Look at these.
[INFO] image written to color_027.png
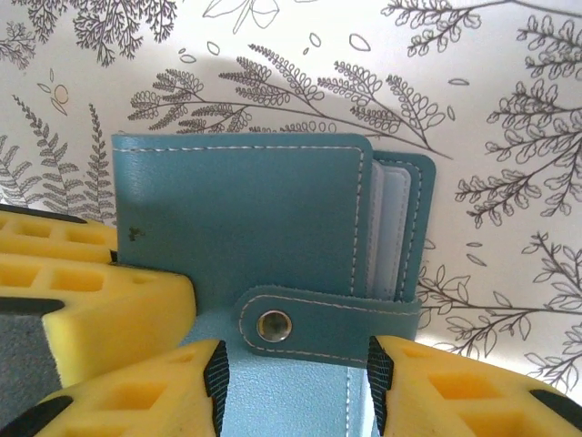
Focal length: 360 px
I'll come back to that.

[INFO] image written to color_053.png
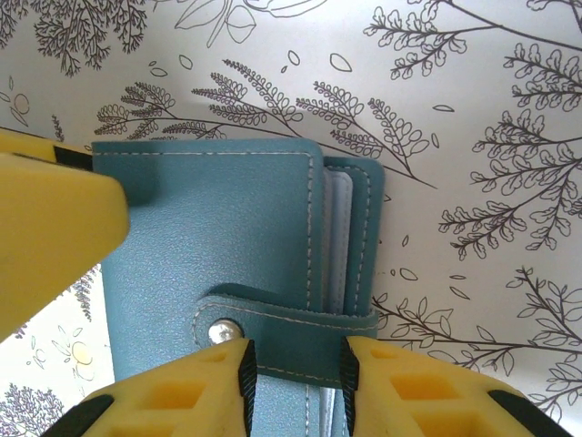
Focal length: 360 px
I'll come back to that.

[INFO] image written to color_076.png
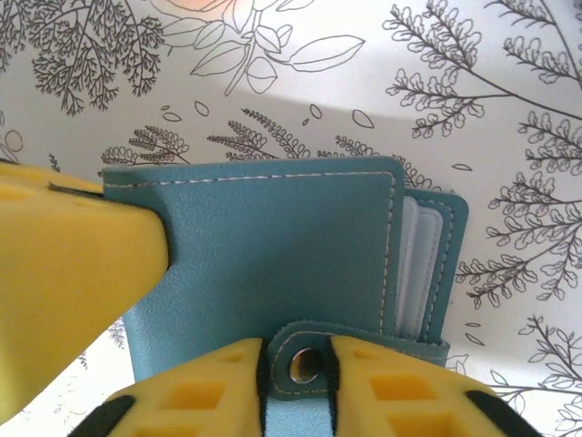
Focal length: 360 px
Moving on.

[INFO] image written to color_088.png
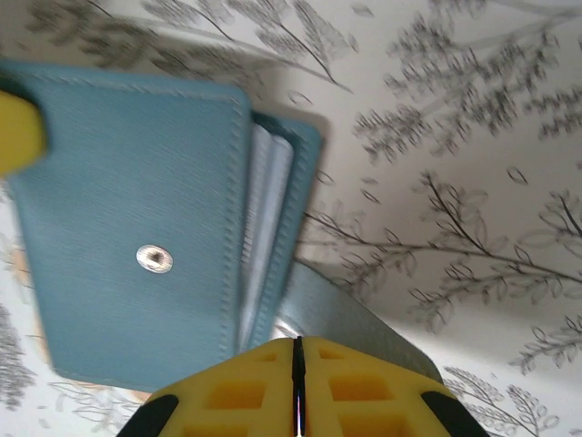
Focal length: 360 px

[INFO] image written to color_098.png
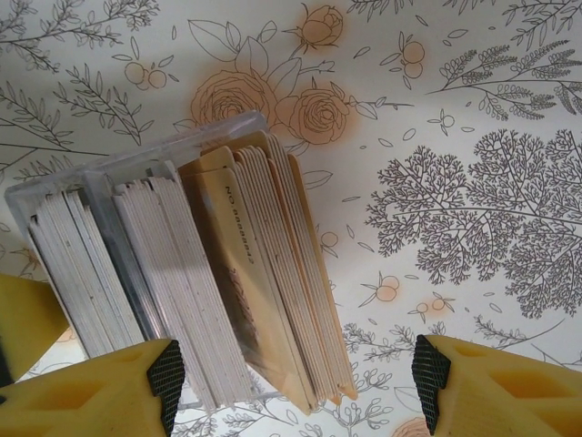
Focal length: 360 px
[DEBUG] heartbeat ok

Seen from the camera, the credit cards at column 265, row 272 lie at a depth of 10 centimetres.
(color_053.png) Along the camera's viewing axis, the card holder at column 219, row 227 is 10 centimetres out.
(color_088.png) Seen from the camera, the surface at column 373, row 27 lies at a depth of 9 centimetres.
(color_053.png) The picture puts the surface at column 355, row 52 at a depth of 9 centimetres.
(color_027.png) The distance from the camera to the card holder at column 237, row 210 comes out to 9 centimetres.
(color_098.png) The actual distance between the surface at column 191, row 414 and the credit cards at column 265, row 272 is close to 15 centimetres.
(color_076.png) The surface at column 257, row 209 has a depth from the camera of 8 centimetres.
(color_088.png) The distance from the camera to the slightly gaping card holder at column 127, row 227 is 10 centimetres.
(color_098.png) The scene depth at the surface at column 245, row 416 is 21 centimetres.
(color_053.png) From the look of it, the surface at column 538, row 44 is 8 centimetres from the camera.
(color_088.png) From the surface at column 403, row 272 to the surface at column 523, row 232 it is 3 centimetres.
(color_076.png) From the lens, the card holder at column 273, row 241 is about 8 centimetres away.
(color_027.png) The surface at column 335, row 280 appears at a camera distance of 10 centimetres.
